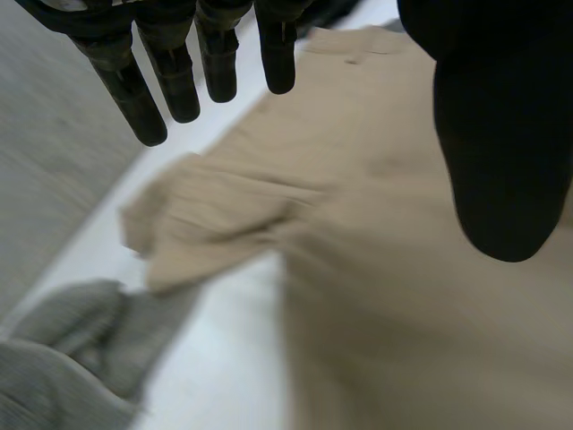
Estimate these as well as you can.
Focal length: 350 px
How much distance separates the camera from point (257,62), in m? 0.69 m
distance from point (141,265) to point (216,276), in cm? 15 cm
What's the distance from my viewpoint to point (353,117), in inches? 15 in
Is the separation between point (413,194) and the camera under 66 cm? yes
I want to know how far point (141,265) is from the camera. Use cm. 44 cm
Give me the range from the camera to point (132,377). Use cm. 31 cm
